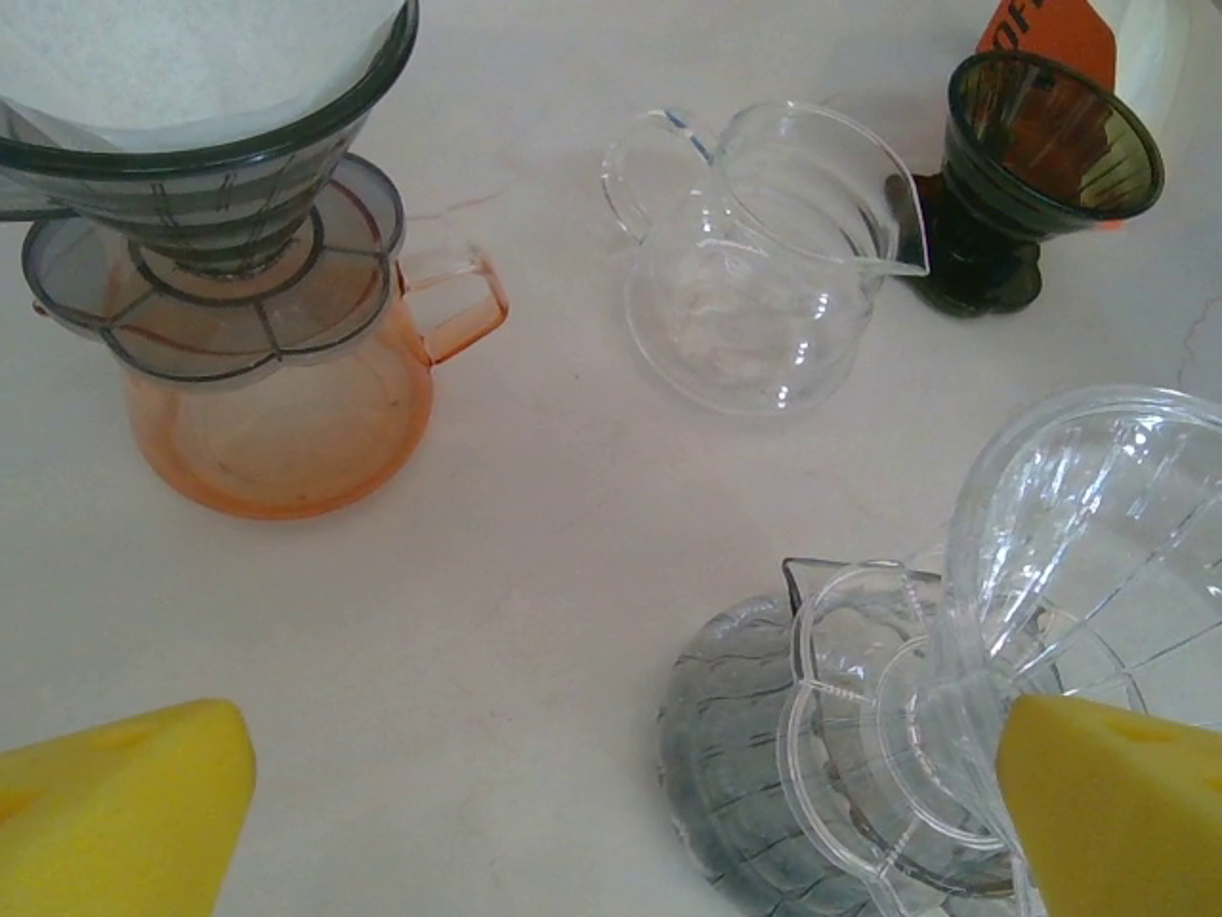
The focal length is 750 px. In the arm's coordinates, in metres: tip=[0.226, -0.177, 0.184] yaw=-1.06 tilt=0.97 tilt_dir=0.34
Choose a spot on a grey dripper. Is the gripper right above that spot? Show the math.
Grey dripper: pixel (191, 144)
Spot straight below the gripper: (500, 819)
Offset right in the picture ≈ -0.075 m
Offset up in the picture ≈ 0.098 m
Picture right, in the arm's axes = (cos(yaw), sin(yaw)) = (cos(-1.06), sin(-1.06)) = (0.489, -0.872)
Picture up, in the arm's axes = (-sin(yaw), cos(yaw)) = (0.872, 0.489)
Move = offset right * picture right + offset up * picture up = -0.075 * (0.489, -0.872) + 0.098 * (0.872, 0.489) = (0.049, 0.113) m
New position = tip + move = (0.226, -0.177) + (0.049, 0.113) = (0.275, -0.064) m
Distance to move = sqrt(0.049^2 + 0.113^2) = 0.123 m
Lined up (within 0.02 m)? 0.123 >= 0.02, so no
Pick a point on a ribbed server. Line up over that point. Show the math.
Ribbed server: pixel (745, 765)
Spot straight below the gripper: (500, 819)
Offset right in the picture ≈ 0.064 m
Offset up in the picture ≈ 0.011 m
Picture right, in the arm's axes = (cos(yaw), sin(yaw)) = (cos(-1.06), sin(-1.06)) = (0.489, -0.872)
Picture up, in the arm's axes = (-sin(yaw), cos(yaw)) = (0.872, 0.489)
Move = offset right * picture right + offset up * picture up = 0.064 * (0.489, -0.872) + 0.011 * (0.872, 0.489) = (0.041, -0.050) m
New position = tip + move = (0.226, -0.177) + (0.041, -0.050) = (0.267, -0.227) m
Distance to move = sqrt(0.041^2 + (-0.050)^2) = 0.065 m
Already lined up (within 0.02 m)? 0.065 >= 0.02, so no
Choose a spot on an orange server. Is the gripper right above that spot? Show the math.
Orange server: pixel (268, 421)
Spot straight below the gripper: (500, 819)
Offset right in the picture ≈ -0.096 m
Offset up in the picture ≈ 0.134 m
Picture right, in the arm's axes = (cos(yaw), sin(yaw)) = (cos(-1.06), sin(-1.06)) = (0.489, -0.872)
Picture up, in the arm's axes = (-sin(yaw), cos(yaw)) = (0.872, 0.489)
Move = offset right * picture right + offset up * picture up = -0.096 * (0.489, -0.872) + 0.134 * (0.872, 0.489) = (0.070, 0.149) m
New position = tip + move = (0.226, -0.177) + (0.070, 0.149) = (0.296, -0.028) m
Distance to move = sqrt(0.070^2 + 0.149^2) = 0.165 m
Lined up (within 0.02 m)? 0.165 >= 0.02, so no
